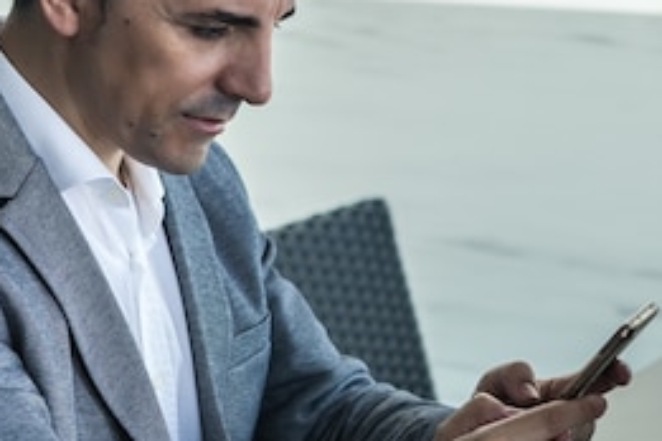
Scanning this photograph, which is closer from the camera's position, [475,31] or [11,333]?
[11,333]

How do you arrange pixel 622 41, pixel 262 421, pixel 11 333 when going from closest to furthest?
1. pixel 11 333
2. pixel 262 421
3. pixel 622 41

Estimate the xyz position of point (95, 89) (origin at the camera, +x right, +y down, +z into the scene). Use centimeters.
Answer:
(-17, -9, 166)

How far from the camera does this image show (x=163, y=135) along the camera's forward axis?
1.66m

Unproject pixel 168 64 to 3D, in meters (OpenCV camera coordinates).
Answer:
(-0.11, -0.11, 1.64)

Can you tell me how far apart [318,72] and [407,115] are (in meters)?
0.14

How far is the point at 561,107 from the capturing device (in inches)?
118

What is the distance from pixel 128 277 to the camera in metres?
1.74

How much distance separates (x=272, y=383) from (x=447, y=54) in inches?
47.6

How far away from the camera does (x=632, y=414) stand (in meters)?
2.08

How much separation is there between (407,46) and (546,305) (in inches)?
15.1

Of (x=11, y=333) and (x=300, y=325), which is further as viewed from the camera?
(x=300, y=325)

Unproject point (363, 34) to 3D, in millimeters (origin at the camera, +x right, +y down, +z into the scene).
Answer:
(44, -246, 3106)

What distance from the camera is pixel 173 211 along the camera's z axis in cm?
180

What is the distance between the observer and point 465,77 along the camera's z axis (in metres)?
3.05

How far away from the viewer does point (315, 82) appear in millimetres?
3160

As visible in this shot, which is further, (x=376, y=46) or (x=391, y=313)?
(x=376, y=46)

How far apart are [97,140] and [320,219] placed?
2.09 feet

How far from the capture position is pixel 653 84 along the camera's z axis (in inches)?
115

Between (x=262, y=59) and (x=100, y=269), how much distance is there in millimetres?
196

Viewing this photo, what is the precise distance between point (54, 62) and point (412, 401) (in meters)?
0.41

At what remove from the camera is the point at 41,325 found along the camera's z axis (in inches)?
60.8

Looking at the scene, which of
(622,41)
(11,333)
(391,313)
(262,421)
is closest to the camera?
(11,333)
